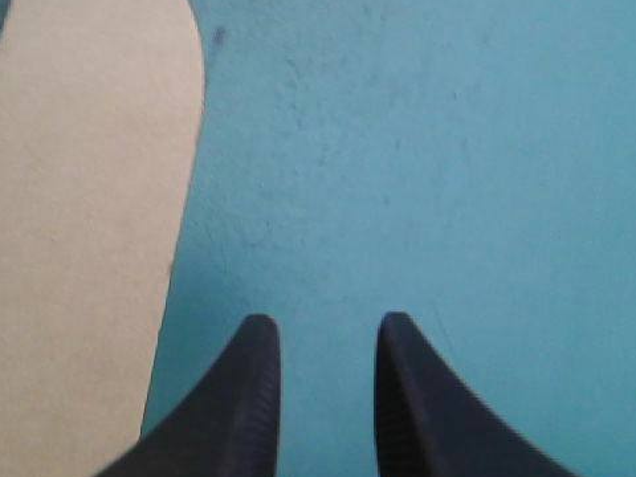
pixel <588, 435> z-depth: 37.0 centimeters.
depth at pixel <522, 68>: 37.0 centimeters.
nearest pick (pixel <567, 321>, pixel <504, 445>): Pixel <504, 445>.
